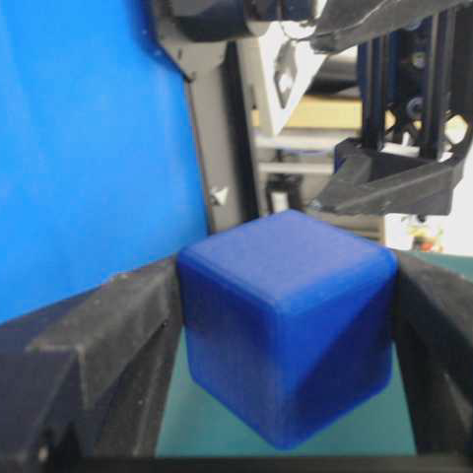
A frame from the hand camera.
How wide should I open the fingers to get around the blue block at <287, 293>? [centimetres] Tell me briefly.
Edge to edge, the blue block at <287, 293> spans 4.8 centimetres.
